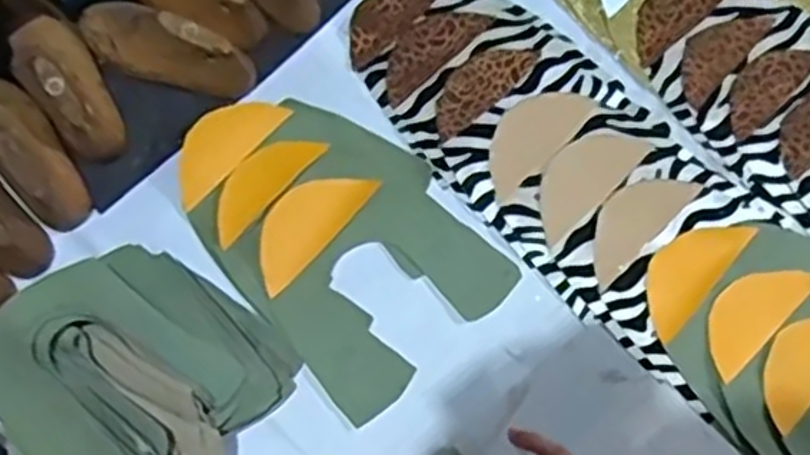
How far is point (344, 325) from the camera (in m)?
0.595
